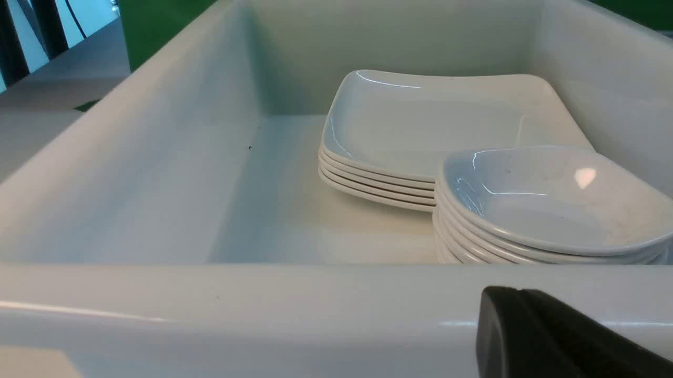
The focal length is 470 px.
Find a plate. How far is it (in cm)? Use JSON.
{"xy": [405, 118], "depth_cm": 48.2}
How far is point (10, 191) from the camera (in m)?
0.192
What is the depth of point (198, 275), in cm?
14.9
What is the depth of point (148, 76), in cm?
30.1
